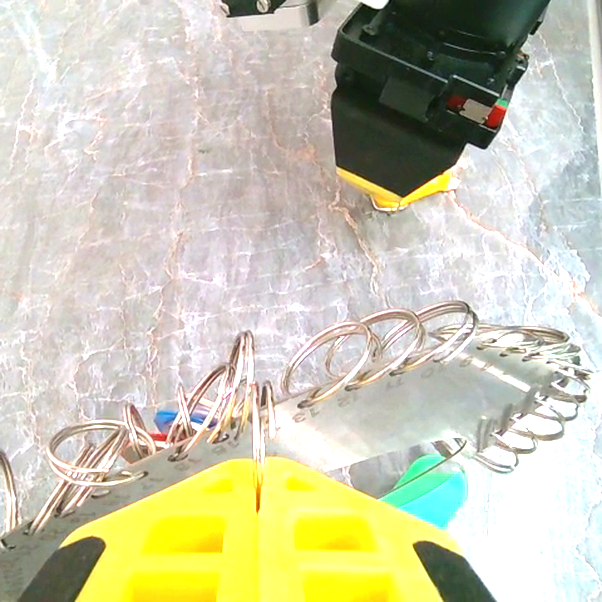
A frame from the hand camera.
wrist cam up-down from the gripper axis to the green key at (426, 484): down 6.7 cm
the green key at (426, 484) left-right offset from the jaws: right 6.2 cm
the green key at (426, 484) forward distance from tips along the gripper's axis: 6.5 cm
